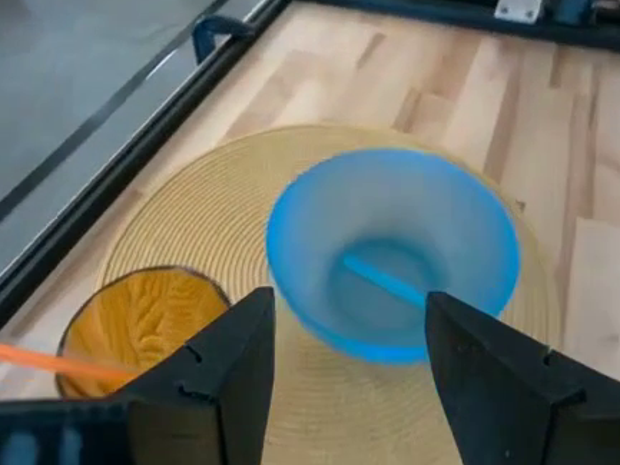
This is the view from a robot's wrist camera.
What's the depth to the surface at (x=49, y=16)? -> approximately 227.8 cm
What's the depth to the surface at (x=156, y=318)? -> approximately 26.2 cm
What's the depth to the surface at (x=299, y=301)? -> approximately 31.4 cm
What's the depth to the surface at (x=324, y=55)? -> approximately 56.6 cm
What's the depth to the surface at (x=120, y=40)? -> approximately 211.2 cm
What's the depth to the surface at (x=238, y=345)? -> approximately 7.6 cm
